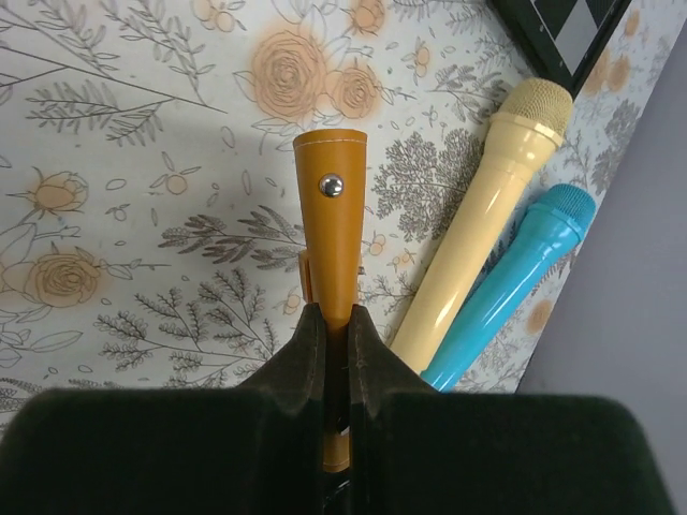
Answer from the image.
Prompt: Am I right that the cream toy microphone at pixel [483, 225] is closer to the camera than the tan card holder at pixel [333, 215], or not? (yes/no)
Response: no

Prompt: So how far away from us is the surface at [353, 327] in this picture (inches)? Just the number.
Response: 4.8

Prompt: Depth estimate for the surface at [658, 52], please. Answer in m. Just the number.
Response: 0.391

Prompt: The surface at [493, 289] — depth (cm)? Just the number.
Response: 33.8

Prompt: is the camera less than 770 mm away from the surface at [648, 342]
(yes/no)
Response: yes

